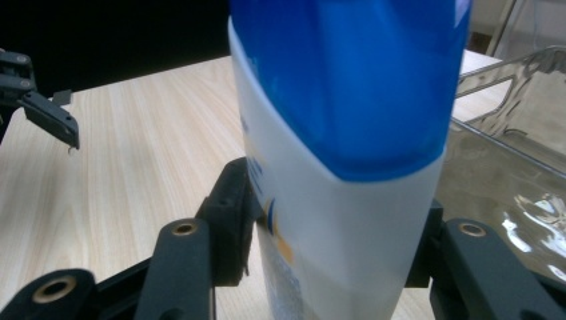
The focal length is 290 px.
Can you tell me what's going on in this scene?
A black gripper is holding a white container with a blue top close to the camera, above a light wood-grain table. A clear, see-through bin sits on the right, and part of another dark mechanical device shows on the left.
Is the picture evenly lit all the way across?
No, the upper left background is almost black while the tabletop and the right side are much brighter.
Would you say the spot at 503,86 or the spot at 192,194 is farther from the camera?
The spot at 503,86.
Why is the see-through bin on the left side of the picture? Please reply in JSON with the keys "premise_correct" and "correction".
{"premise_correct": false, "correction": "The see-through bin is on the right side of the picture, not the left."}
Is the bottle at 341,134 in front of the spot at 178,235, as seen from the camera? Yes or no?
Yes.
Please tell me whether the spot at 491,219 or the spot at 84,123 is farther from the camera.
The spot at 84,123.
